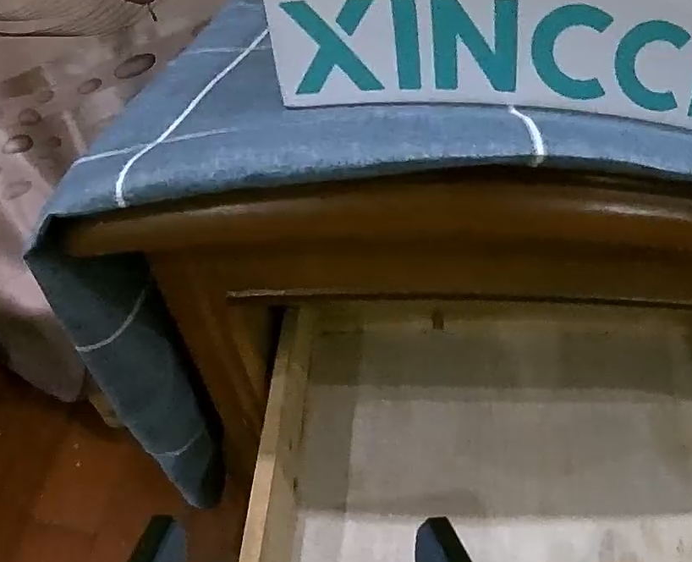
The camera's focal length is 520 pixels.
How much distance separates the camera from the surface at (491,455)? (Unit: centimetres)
32 cm.
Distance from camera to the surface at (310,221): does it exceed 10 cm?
Yes.
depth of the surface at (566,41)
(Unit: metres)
0.16 m.
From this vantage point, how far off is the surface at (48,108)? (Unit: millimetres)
468 mm.
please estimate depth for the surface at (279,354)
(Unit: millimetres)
309 mm.
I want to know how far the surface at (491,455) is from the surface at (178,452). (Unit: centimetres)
21 cm.
